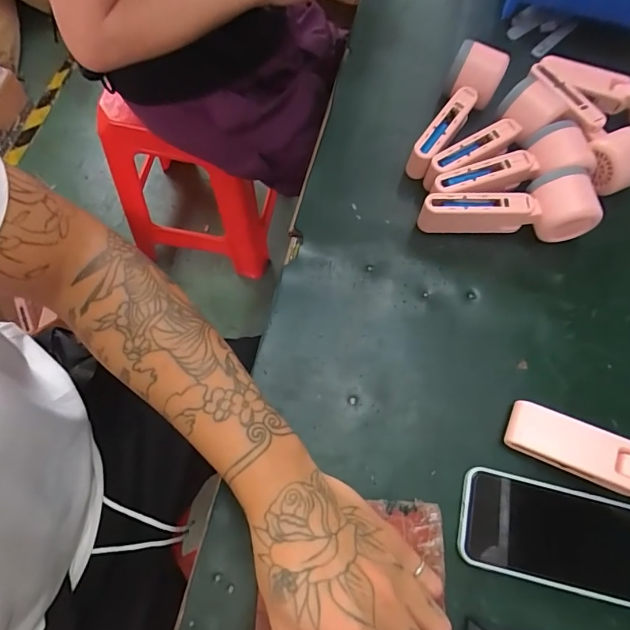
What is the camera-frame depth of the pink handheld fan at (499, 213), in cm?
42.9
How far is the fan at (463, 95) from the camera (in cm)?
45.8
